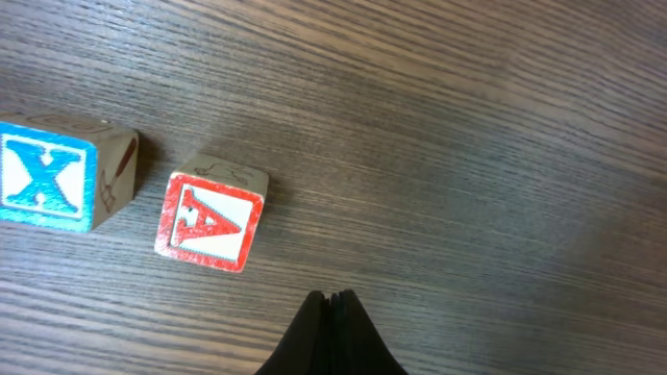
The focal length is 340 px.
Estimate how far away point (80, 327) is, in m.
0.146
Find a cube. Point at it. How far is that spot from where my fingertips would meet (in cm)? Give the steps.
Where the fingertips would meet: pixel (330, 308), depth ≈ 9.5 cm
Cube: pixel (68, 155), depth ≈ 9.7 cm
Forward = object depth − fingertip depth = 9.7 − 9.5 = 0.2 cm
Right of the fingertips ≈ -7.6 cm
Down from the fingertips ≈ -4.3 cm
Straight-line distance = √(forward² + right² + down²) = √(0.2² + (-7.6)² + (-4.3)²) = 8.7 cm
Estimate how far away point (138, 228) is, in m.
0.137
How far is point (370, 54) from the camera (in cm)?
12.9
